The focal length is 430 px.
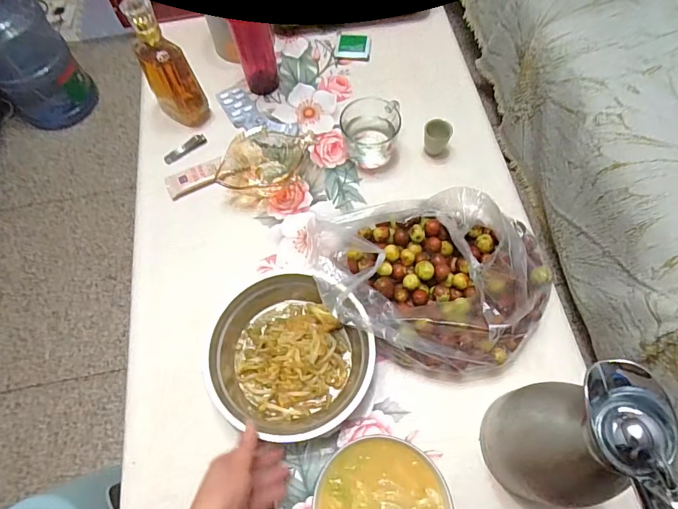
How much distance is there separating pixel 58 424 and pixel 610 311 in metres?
1.319

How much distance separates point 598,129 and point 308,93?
602 mm

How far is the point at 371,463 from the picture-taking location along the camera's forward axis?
499 millimetres

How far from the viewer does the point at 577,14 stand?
92.9 cm

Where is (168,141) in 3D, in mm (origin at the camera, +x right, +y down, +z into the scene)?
(-294, -195, 740)

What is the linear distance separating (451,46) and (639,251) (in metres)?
0.535

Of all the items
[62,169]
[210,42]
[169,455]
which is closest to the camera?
[169,455]

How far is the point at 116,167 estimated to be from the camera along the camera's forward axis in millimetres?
1285

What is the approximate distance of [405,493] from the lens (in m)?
0.483

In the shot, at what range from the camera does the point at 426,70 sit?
0.779 meters

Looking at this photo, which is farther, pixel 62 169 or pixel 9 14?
pixel 62 169

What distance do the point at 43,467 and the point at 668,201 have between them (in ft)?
4.826

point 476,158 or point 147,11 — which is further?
point 476,158

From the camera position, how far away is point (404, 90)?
773mm

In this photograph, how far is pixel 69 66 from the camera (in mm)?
1221

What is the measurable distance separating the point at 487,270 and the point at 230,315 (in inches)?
13.88

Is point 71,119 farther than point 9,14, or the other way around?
point 71,119

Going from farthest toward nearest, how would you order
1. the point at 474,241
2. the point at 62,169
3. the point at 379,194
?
the point at 62,169 > the point at 379,194 > the point at 474,241

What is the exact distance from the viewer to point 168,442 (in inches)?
22.03

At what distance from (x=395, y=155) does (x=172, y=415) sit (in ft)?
1.701

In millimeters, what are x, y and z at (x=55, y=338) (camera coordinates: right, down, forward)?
(-750, 221, 1131)

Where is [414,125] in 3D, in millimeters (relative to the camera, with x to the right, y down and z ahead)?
(132, -225, 747)

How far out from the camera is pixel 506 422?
1.571 feet
